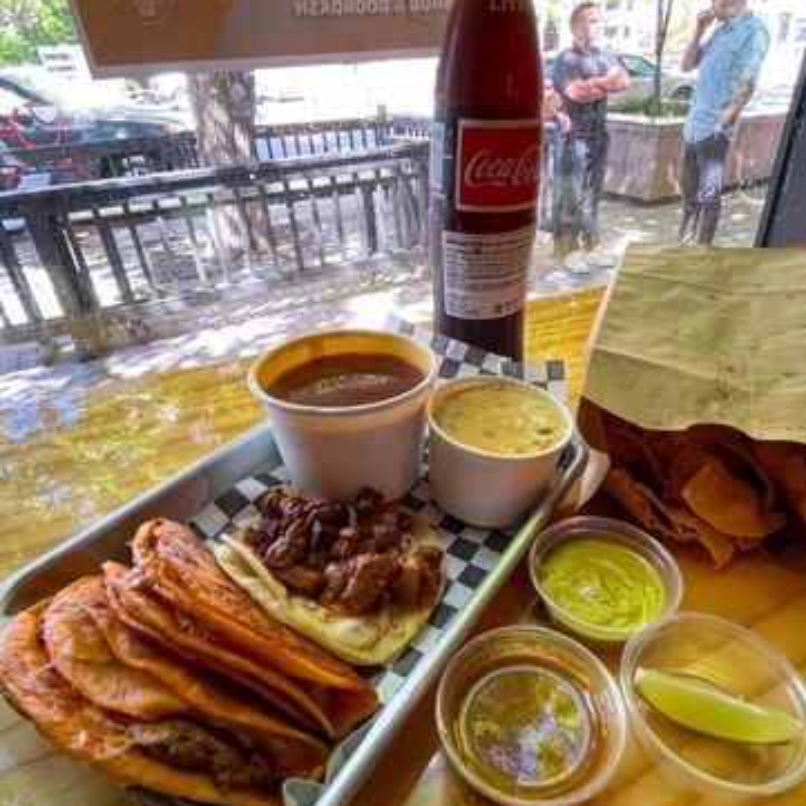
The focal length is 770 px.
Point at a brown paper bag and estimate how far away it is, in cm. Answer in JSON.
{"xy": [742, 409], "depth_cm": 35.8}
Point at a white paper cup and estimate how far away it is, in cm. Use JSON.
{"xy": [351, 429], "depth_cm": 35.8}
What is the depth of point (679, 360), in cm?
37.9
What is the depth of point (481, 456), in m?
0.362
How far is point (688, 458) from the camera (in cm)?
40.3
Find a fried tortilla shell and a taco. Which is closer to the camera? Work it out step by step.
Fried tortilla shell: pixel (128, 735), depth: about 26.7 cm
Taco: pixel (340, 570), depth: about 33.1 cm
Depths: 26.7 < 33.1
Answer: fried tortilla shell
